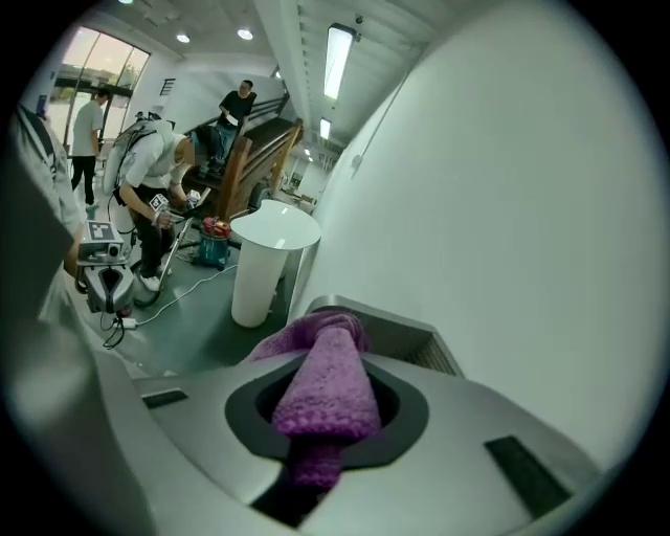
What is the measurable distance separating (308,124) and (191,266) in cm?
444.0

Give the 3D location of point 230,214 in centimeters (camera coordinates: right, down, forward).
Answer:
(-158.1, -78.0, 206.9)

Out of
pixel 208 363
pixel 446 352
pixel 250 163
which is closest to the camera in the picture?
pixel 446 352

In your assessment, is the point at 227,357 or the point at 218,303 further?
the point at 218,303

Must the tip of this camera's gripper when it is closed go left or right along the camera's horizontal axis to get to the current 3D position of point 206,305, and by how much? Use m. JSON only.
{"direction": "left", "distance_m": 1.025}

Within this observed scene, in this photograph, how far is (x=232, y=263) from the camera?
1.61 m

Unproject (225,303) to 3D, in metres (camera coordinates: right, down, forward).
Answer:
(-0.922, 0.315, 1.150)

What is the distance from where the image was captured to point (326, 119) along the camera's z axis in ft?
7.79

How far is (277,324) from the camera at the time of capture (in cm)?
123.3

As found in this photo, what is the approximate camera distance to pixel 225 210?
72.06 inches

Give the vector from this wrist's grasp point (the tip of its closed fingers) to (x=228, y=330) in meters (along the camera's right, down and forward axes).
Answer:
(-0.768, 0.418, 0.864)

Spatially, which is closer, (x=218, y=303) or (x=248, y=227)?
(x=248, y=227)

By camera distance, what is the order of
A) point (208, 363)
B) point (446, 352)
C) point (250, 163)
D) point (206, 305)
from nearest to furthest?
point (446, 352), point (208, 363), point (206, 305), point (250, 163)

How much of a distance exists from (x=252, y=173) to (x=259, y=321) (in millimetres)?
2416

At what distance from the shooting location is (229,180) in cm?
164.5

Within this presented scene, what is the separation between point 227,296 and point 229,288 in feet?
0.37

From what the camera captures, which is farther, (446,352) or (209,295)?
(209,295)

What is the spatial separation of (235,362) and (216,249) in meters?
1.09

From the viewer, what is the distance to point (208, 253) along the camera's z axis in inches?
52.10

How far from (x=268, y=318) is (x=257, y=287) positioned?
0.45 m

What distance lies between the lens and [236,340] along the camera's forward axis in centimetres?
93.6

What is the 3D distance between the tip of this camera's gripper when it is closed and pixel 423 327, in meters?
0.09

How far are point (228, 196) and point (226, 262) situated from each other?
3.077 feet

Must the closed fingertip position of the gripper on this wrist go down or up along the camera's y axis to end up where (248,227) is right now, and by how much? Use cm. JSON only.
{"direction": "up", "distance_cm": 26.3}

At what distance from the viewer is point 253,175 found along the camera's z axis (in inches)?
91.58

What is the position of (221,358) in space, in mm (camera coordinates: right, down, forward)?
(-719, 588, 781)

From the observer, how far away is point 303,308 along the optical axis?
0.88 meters
